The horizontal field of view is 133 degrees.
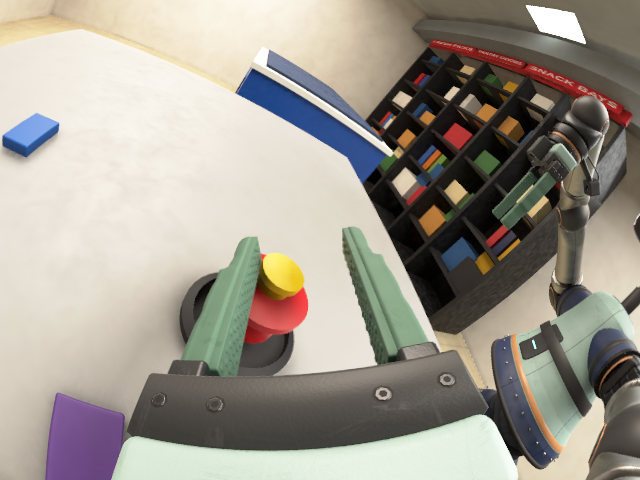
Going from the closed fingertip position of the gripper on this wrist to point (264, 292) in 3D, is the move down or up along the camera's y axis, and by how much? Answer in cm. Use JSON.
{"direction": "down", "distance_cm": 2.8}

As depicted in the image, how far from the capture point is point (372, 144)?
1412mm

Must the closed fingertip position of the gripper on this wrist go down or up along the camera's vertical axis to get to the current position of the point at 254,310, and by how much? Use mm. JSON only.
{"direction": "down", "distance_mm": 36}

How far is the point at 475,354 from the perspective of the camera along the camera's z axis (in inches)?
100.92

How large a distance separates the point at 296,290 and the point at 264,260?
2.5 cm

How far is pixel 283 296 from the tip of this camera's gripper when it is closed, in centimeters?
3.3

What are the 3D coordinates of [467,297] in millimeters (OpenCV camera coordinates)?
(1281, 499, 2134)

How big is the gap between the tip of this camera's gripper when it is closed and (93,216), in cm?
17.3

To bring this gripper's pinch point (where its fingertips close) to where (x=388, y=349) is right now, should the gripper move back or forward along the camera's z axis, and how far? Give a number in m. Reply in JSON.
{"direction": "back", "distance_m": 0.091}

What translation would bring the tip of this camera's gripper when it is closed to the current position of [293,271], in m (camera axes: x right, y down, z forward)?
(-0.004, 0.016, -0.006)

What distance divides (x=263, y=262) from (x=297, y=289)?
25 mm

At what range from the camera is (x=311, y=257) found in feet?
1.07

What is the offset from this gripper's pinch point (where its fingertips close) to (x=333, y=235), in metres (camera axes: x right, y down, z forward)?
(0.031, -0.009, 0.231)

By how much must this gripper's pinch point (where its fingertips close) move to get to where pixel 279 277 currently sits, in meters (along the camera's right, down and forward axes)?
(-0.011, 0.018, -0.016)

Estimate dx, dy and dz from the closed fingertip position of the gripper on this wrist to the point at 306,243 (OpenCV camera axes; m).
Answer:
(-0.005, 0.002, 0.173)

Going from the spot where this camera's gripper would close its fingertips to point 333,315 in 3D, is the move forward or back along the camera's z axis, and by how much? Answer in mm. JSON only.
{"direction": "forward", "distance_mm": 109}

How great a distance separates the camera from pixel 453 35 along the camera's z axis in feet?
9.45

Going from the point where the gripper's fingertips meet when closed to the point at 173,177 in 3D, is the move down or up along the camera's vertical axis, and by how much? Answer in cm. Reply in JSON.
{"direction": "up", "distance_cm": 7.1}

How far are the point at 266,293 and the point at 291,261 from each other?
0.03 m

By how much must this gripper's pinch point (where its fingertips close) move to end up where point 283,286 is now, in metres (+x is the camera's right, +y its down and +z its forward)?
(-0.009, 0.023, -0.018)
